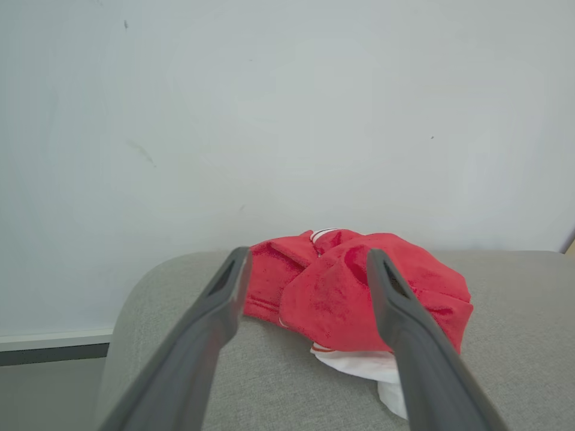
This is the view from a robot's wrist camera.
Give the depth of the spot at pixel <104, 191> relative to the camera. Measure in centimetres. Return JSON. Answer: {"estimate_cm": 46.7}
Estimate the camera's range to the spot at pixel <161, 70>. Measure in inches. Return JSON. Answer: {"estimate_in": 16.5}
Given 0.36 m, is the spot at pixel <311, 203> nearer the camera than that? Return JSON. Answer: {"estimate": false}
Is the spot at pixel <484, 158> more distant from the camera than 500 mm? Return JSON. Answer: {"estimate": true}
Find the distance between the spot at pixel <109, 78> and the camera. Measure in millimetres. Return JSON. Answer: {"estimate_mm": 408}
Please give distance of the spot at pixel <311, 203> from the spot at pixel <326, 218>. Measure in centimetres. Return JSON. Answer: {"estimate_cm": 5.3}
